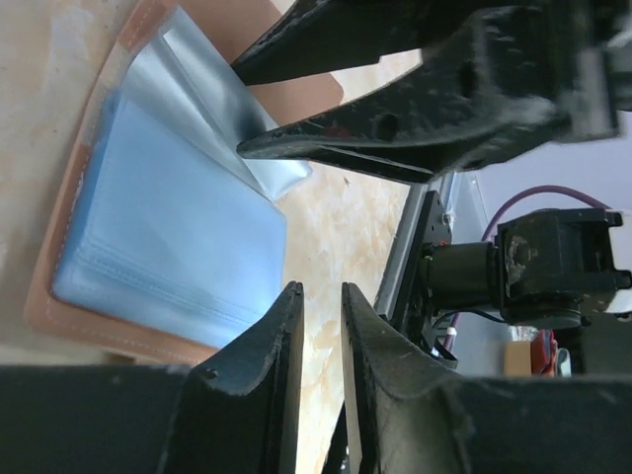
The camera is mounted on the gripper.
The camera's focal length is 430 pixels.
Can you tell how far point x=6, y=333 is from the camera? 11.6 centimeters
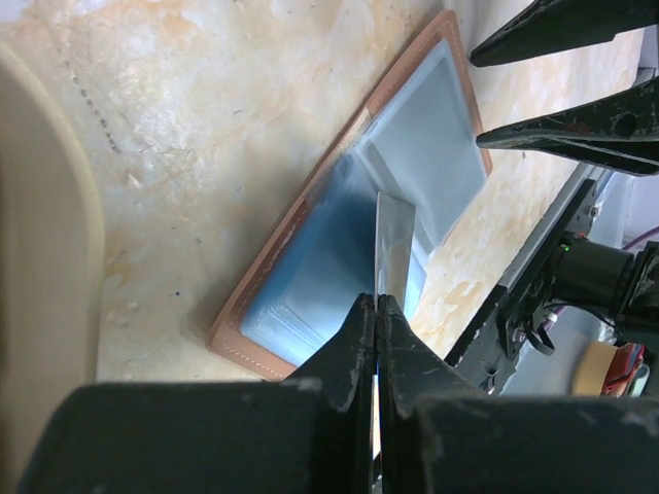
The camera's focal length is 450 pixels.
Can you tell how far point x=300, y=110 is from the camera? 14.7 centimeters
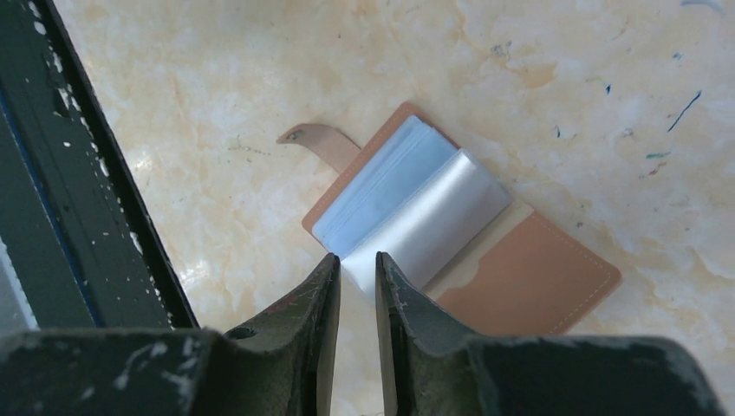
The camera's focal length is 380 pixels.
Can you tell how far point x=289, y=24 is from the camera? 24.7 centimeters
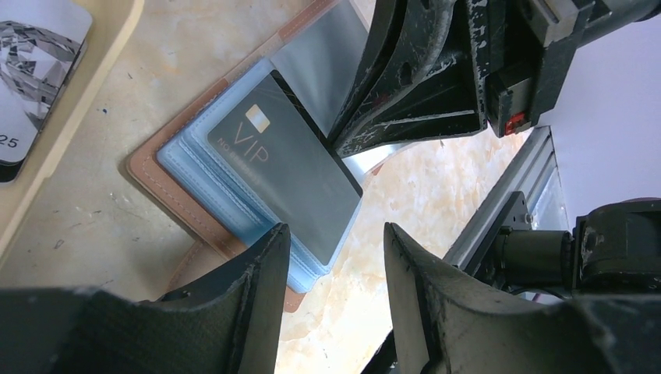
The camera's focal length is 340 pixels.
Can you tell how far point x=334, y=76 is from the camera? 19.3 centimeters
